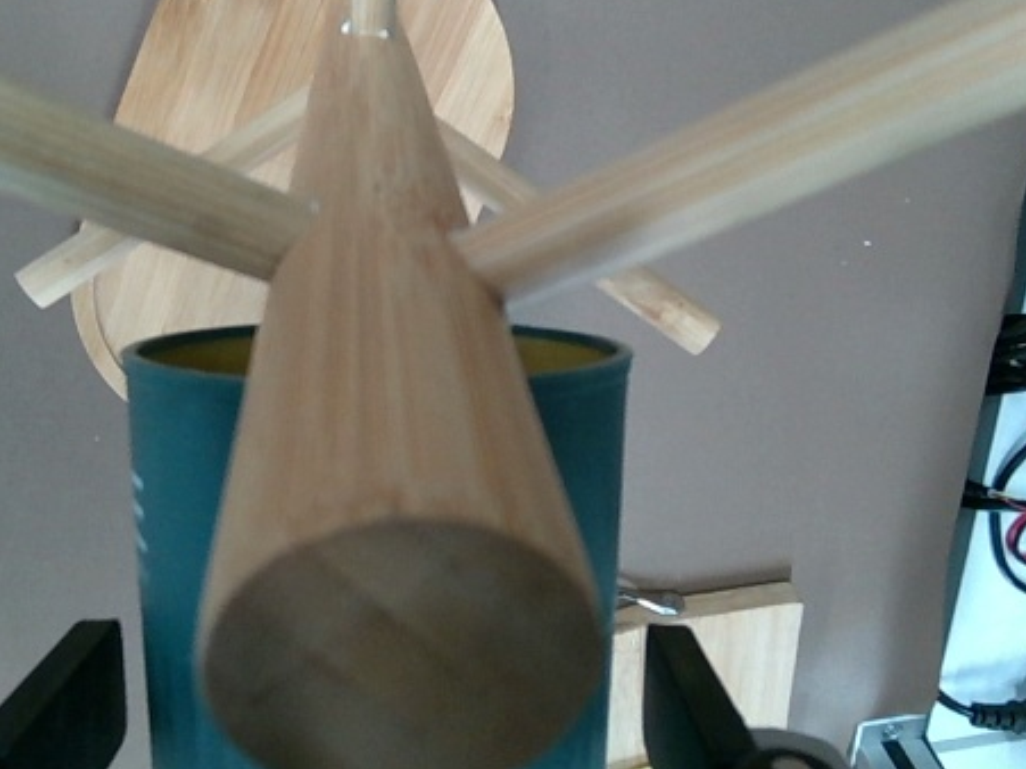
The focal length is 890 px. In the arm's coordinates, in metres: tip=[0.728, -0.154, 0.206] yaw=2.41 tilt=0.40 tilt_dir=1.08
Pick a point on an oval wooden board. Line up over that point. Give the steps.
Oval wooden board: pixel (251, 39)
Going straight down, the gripper lands at: (357, 258)
Offset right in the image ≈ -0.031 m
Offset up in the image ≈ 0.087 m
Image right, in the arm's axes = (cos(yaw), sin(yaw)) = (cos(2.41), sin(2.41)) = (-0.744, 0.668)
Image up, in the arm's axes = (-sin(yaw), cos(yaw)) = (-0.668, -0.744)
Move = offset right * image right + offset up * image up = -0.031 * (-0.744, 0.668) + 0.087 * (-0.668, -0.744) = (-0.035, -0.085) m
Target = tip + move = (0.728, -0.154) + (-0.035, -0.085) = (0.693, -0.239) m
Length of the move = sqrt((-0.035)^2 + (-0.085)^2) = 0.092 m
Lined up before moving (within 0.02 m)? 0.092 >= 0.02, so no
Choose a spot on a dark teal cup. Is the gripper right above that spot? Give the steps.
Dark teal cup: pixel (187, 572)
Going straight down, the gripper lands at: (357, 258)
Offset right in the image ≈ -0.024 m
Offset up in the image ≈ 0.054 m (measured in the arm's xy plane; from this camera angle, the point appears below the landing spot)
Image right, in the arm's axes = (cos(yaw), sin(yaw)) = (cos(2.41), sin(2.41)) = (-0.744, 0.668)
Image up, in the arm's axes = (-sin(yaw), cos(yaw)) = (-0.668, -0.744)
Move = offset right * image right + offset up * image up = -0.024 * (-0.744, 0.668) + 0.054 * (-0.668, -0.744) = (-0.018, -0.056) m
Target = tip + move = (0.728, -0.154) + (-0.018, -0.056) = (0.710, -0.210) m
Length of the move = sqrt((-0.018)^2 + (-0.056)^2) = 0.059 m
Lined up (within 0.02 m)? 0.059 >= 0.02, so no
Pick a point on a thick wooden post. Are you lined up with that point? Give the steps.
Thick wooden post: pixel (387, 538)
Going straight down, the gripper lands at: (357, 258)
Offset right in the image ≈ 0.001 m
Offset up in the image ≈ 0.099 m (measured in the arm's xy plane; from this camera angle, the point appears below the landing spot)
Image right, in the arm's axes = (cos(yaw), sin(yaw)) = (cos(2.41), sin(2.41)) = (-0.744, 0.668)
Image up, in the arm's axes = (-sin(yaw), cos(yaw)) = (-0.668, -0.744)
Move = offset right * image right + offset up * image up = 0.001 * (-0.744, 0.668) + 0.099 * (-0.668, -0.744) = (-0.067, -0.073) m
Target = tip + move = (0.728, -0.154) + (-0.067, -0.073) = (0.661, -0.227) m
Length of the move = sqrt((-0.067)^2 + (-0.073)^2) = 0.099 m
Lined up (within 0.02 m)? 0.099 >= 0.02, so no
